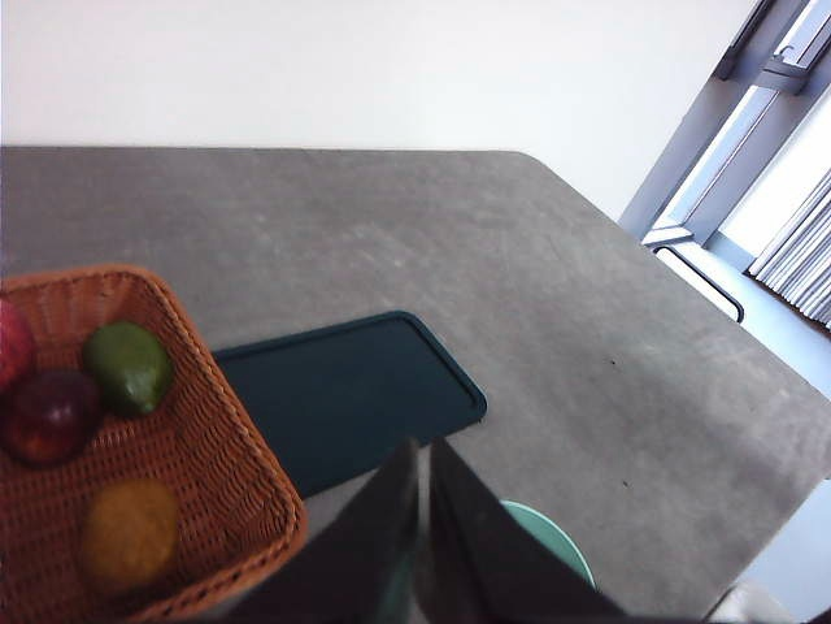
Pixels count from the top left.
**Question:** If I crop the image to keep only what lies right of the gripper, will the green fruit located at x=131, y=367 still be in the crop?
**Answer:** no

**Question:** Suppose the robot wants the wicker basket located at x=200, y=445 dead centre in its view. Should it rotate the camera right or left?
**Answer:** left

